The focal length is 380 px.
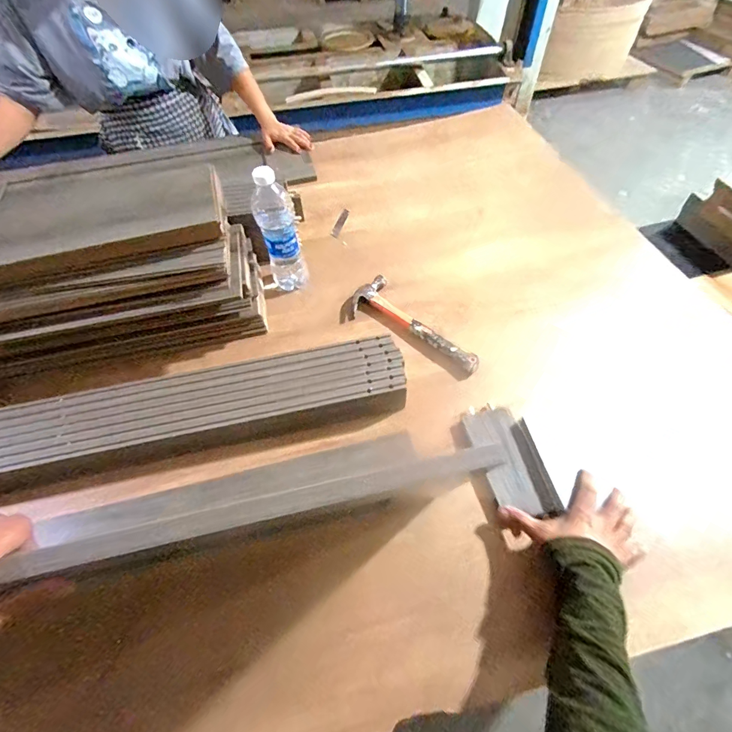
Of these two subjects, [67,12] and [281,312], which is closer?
[281,312]

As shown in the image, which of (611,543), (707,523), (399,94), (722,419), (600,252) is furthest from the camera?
(399,94)

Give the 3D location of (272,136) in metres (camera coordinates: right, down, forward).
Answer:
(-0.248, -0.606, 1.016)

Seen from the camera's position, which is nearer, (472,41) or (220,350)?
(220,350)

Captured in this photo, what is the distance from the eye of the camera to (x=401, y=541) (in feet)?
1.59

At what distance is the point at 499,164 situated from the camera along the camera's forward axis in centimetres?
98.2

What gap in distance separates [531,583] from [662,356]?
44.9 centimetres

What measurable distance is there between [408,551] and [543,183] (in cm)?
88.6

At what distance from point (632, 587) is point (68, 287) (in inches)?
32.75

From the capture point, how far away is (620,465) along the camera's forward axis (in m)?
0.56

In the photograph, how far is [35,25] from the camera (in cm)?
84.8

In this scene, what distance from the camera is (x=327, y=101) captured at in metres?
1.93

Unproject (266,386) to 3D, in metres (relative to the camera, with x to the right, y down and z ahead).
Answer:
(-0.146, 0.029, 0.561)

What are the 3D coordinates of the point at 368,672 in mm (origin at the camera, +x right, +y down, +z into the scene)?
(3, 326, 409)

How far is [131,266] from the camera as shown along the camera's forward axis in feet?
1.86

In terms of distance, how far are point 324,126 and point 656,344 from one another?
191.0 centimetres

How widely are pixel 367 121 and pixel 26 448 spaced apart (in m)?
2.11

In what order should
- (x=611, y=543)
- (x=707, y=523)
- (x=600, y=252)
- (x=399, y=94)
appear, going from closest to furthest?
(x=611, y=543) → (x=707, y=523) → (x=600, y=252) → (x=399, y=94)

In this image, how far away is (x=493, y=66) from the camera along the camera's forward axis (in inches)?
82.74

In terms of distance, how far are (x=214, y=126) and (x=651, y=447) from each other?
136.3cm

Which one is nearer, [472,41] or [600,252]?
[600,252]

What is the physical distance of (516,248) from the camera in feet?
2.69

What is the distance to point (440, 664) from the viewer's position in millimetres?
407
